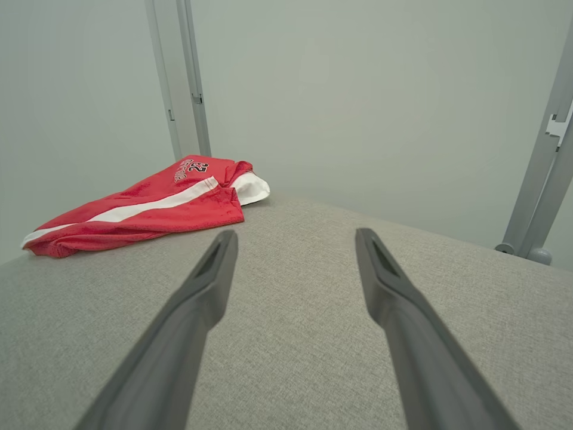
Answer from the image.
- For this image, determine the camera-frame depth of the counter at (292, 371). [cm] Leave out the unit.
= 21.4
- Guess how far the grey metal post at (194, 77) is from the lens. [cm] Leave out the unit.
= 90.1
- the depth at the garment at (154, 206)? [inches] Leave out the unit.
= 16.2
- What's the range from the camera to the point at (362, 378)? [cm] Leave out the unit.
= 20.8
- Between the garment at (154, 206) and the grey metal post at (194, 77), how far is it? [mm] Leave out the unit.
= 647
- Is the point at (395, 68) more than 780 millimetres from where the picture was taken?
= No.
